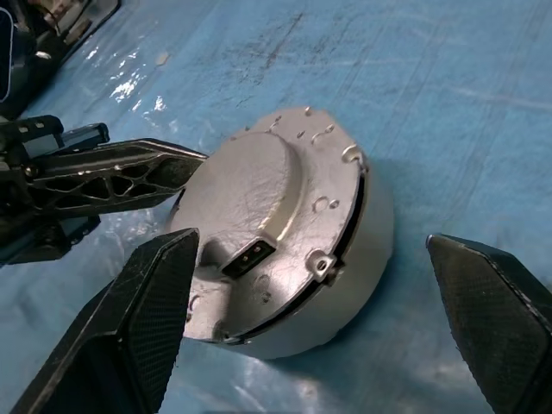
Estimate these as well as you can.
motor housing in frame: True.
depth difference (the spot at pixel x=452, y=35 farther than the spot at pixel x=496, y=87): 2.7 centimeters.
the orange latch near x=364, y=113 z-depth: Not in frame.
